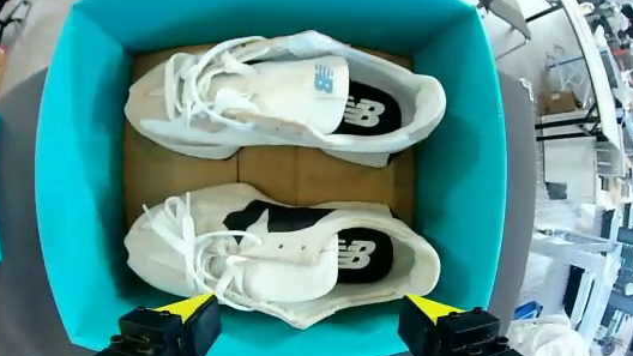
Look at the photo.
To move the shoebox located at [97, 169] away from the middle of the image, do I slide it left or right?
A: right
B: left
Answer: B
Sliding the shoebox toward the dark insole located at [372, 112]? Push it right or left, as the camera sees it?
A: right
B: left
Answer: A
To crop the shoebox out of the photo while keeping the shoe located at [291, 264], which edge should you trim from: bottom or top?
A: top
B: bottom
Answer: A
